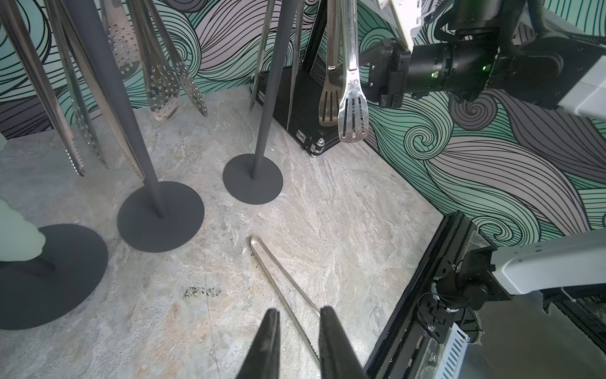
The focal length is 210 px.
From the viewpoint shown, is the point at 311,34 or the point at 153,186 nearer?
the point at 153,186

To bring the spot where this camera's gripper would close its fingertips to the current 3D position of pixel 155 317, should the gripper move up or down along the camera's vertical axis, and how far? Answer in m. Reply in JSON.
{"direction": "down", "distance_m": 0.127}

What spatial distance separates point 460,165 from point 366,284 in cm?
46.9

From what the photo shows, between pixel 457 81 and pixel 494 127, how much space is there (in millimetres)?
405

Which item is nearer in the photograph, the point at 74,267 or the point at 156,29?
the point at 156,29

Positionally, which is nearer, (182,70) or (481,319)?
(182,70)

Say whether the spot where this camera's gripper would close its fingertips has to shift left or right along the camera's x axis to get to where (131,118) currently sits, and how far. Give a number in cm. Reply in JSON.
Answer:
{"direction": "left", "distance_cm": 17.9}

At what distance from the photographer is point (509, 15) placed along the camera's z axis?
0.241m

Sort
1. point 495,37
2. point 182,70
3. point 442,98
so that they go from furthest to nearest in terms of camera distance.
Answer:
point 442,98
point 495,37
point 182,70

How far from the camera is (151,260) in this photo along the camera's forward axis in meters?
0.363

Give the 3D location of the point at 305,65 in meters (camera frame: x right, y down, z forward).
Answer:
(0.027, -0.478, 0.846)

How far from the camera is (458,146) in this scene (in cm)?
62.4

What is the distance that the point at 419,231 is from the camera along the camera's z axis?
0.588 metres

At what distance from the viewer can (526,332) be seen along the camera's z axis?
514mm

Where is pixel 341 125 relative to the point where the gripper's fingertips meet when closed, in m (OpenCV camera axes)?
(0.058, -0.137, 0.193)

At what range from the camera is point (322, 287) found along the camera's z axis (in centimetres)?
42.5

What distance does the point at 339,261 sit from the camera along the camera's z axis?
0.466 m

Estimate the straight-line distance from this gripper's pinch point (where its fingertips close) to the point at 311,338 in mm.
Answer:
333

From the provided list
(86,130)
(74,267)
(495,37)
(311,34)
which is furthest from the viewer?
(311,34)

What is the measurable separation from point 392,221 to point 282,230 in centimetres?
30.9

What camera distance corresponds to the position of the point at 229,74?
0.651m

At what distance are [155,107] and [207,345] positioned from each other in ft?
1.049

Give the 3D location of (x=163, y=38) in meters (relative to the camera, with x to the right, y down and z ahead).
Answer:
(-0.110, -0.118, 0.173)

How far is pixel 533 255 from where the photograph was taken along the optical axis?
0.331 m

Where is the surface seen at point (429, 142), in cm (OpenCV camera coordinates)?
(41.2, -15.0, 67.1)

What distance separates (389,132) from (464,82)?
47.6 centimetres

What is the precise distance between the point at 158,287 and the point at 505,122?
0.835 metres
